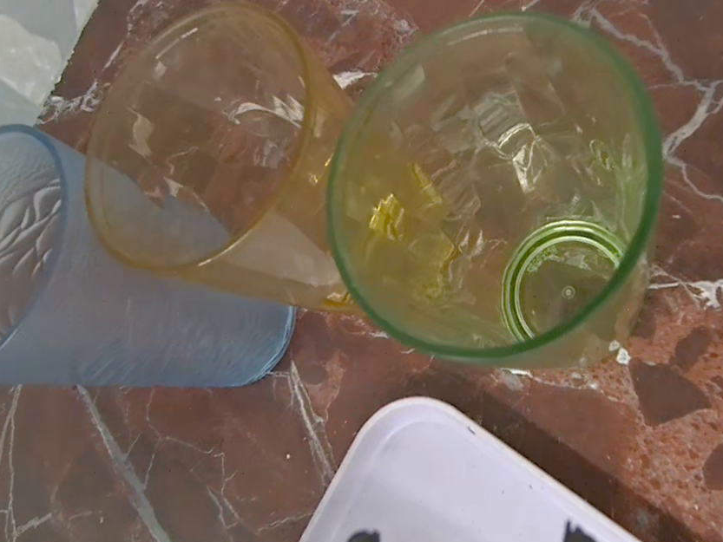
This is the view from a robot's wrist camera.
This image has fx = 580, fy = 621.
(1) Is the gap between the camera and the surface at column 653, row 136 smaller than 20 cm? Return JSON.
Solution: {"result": true}
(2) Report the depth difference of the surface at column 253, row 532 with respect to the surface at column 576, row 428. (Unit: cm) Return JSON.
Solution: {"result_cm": 6.5}
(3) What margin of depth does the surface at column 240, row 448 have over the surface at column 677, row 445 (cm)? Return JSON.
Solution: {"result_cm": 10.1}
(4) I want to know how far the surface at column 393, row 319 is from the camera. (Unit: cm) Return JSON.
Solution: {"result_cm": 14.3}
